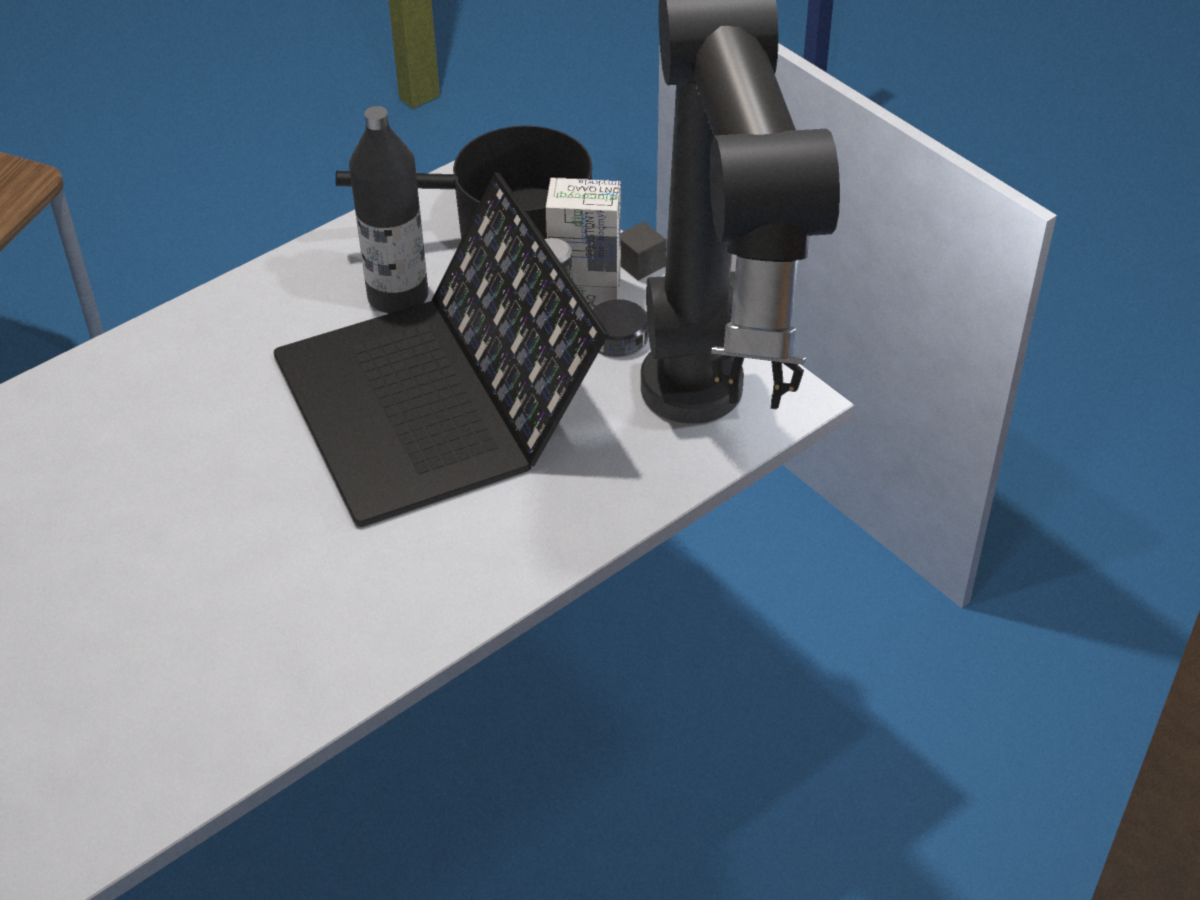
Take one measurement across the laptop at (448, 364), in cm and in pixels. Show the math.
True size ≈ 39.8 cm
Edge pixels: (320, 452), (572, 280)
Size in pixels = √((572 − 320)² + (452 − 280)²) = 305 px
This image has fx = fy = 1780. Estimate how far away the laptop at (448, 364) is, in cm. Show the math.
Depth = focal length × true size / size in pixels = 1780 × 39.8 / 305 = 232.3 cm
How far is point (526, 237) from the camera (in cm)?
233.1
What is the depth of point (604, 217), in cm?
239.5
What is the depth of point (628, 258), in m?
2.543
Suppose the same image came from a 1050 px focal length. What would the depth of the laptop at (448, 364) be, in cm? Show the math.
Depth = focal length × true size / size in pixels = 1050 × 39.8 / 305 = 137.0 cm
